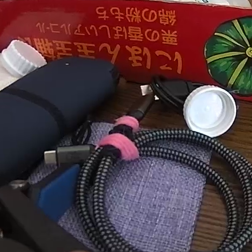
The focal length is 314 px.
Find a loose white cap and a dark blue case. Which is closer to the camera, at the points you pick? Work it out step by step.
Loose white cap: pixel (210, 110), depth ~ 18.9 cm
Dark blue case: pixel (20, 122), depth ~ 15.7 cm
Depths: 15.7 < 18.9
Closer to the camera: dark blue case
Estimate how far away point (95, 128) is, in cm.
20.0
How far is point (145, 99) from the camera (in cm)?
20.4
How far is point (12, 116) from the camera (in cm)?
15.7
